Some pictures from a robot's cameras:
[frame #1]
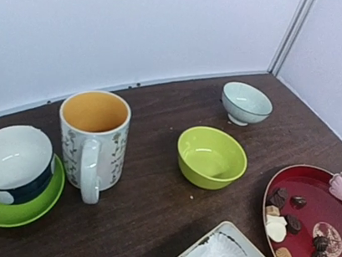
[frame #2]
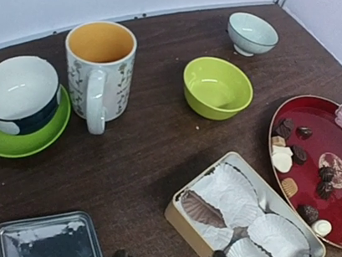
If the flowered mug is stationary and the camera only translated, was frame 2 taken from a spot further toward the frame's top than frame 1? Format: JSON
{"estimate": "no"}
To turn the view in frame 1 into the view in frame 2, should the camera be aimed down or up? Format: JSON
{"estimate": "down"}
